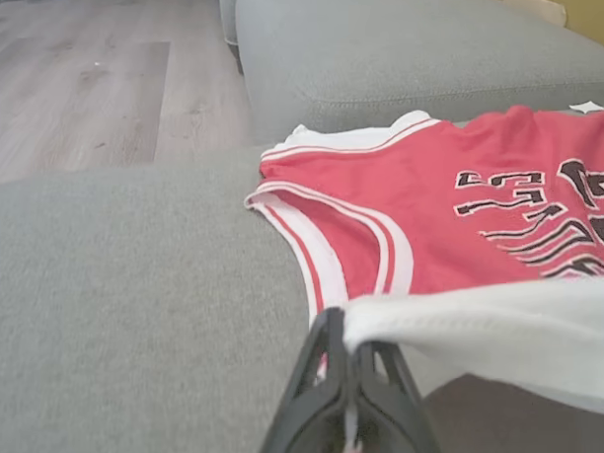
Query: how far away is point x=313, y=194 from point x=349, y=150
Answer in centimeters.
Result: Around 7.5 centimeters
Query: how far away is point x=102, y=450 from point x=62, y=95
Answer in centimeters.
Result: Around 178.3 centimeters
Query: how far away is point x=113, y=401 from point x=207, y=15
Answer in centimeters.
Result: Around 281.4 centimeters
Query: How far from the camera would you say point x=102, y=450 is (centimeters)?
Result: Around 19.0 centimeters
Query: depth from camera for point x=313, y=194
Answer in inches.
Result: Around 12.5 inches
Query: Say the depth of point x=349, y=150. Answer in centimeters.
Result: Around 37.5 centimeters
